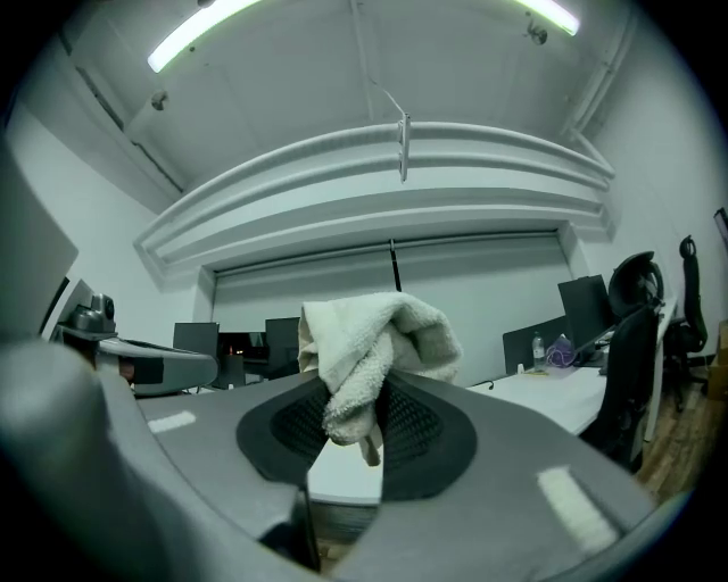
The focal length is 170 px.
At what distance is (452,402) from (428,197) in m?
0.949

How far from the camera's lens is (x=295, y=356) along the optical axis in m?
0.555

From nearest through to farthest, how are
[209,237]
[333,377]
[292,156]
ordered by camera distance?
[333,377], [292,156], [209,237]

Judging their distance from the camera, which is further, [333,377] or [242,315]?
[242,315]

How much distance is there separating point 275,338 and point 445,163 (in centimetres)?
98.7

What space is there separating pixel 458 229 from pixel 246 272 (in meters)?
1.335

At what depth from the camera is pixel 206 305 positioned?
0.926 meters

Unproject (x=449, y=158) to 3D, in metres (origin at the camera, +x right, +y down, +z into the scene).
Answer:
(0.363, -0.552, 0.580)

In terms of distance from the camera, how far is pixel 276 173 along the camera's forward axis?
2.216 ft

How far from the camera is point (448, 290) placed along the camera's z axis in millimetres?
841

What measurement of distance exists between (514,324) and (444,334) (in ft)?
3.273

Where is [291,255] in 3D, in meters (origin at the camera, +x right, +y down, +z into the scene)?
(-0.432, -0.197, 0.965)

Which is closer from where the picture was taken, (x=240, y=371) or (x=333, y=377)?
(x=333, y=377)

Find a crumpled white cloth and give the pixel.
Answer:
(375, 341)

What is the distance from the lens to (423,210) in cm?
81.3

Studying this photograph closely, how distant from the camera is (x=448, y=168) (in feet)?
2.495

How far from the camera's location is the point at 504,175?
2.334 ft

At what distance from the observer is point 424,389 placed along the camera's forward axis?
0.074 meters
